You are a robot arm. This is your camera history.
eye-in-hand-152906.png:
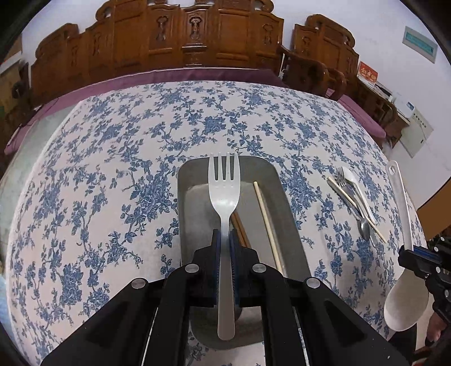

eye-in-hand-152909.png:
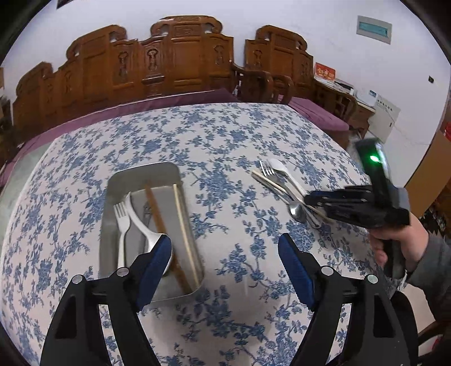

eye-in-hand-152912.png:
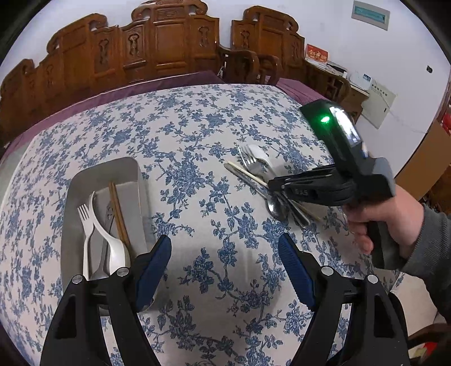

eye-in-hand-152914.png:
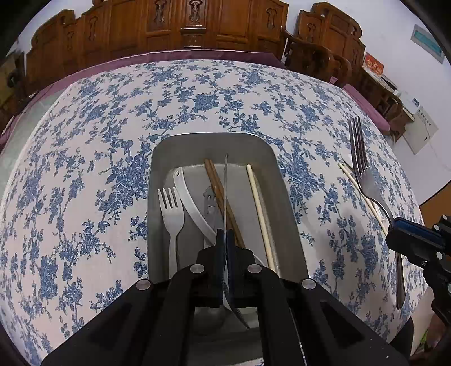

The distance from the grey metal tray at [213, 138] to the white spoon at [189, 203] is 74 mm.
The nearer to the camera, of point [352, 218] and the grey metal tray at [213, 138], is the grey metal tray at [213, 138].
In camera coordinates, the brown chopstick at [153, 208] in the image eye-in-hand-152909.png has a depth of 266 mm.
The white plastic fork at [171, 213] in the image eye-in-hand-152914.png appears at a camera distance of 178 mm.
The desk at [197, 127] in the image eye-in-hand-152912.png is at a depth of 372 mm.
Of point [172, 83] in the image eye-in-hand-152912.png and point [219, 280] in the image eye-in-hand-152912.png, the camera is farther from point [172, 83] in the image eye-in-hand-152912.png.
